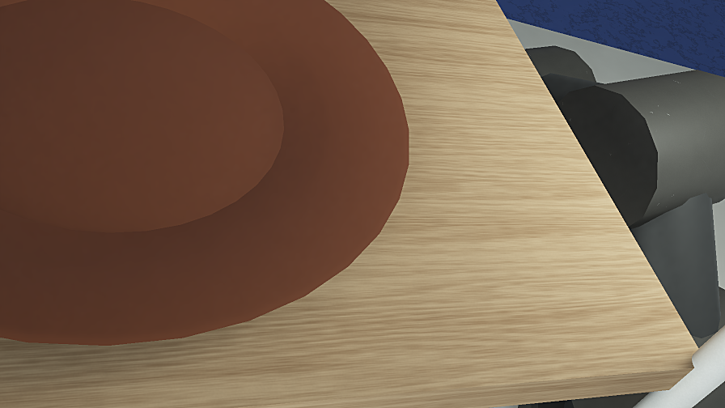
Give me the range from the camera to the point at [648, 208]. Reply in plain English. About 0.473 meters.
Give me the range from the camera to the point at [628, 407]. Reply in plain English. About 0.516 meters.
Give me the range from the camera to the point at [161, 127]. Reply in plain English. About 0.297 meters.
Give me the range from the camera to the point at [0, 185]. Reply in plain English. About 0.257 meters.
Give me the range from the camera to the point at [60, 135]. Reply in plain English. About 0.279 meters.
